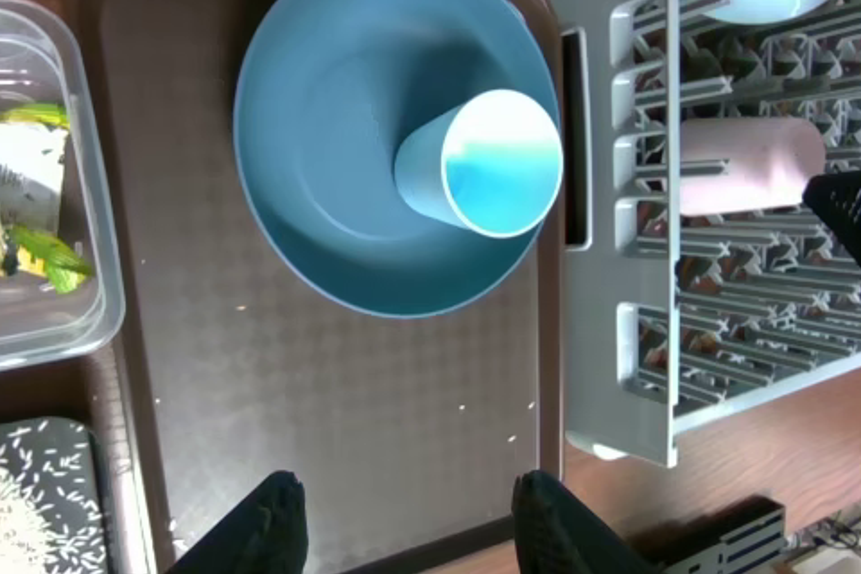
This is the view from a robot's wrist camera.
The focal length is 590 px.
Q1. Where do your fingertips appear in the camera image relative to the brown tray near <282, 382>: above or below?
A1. below

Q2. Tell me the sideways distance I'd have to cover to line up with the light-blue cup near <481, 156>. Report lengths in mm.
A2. 46 mm to the right

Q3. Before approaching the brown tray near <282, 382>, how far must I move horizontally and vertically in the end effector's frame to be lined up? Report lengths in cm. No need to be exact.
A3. 8 cm to the left, 14 cm down

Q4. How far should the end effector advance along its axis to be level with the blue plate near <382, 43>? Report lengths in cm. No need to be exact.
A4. 32 cm

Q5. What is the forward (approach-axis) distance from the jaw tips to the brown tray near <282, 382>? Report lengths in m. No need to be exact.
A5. 0.23 m

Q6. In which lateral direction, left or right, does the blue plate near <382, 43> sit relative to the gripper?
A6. left

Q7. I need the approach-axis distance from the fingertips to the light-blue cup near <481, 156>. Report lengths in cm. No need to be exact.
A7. 28 cm

